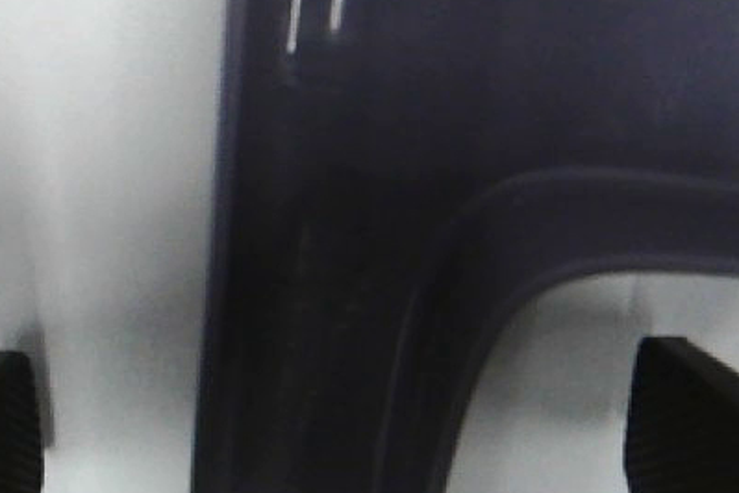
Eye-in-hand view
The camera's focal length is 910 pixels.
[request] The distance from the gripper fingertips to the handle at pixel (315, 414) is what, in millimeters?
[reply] ~3 mm
